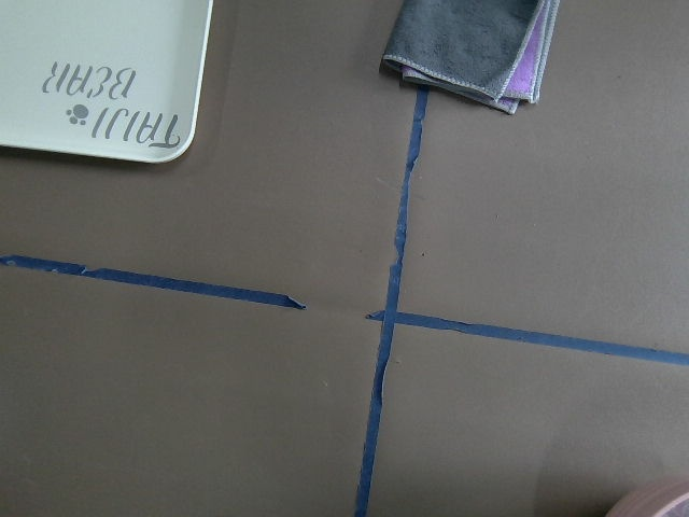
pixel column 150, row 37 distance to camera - 0.451 m
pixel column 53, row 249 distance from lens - 0.437 m
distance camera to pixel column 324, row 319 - 0.432 m
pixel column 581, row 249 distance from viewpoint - 0.437 m
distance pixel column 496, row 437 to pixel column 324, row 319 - 0.178 m
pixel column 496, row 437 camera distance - 0.424 m
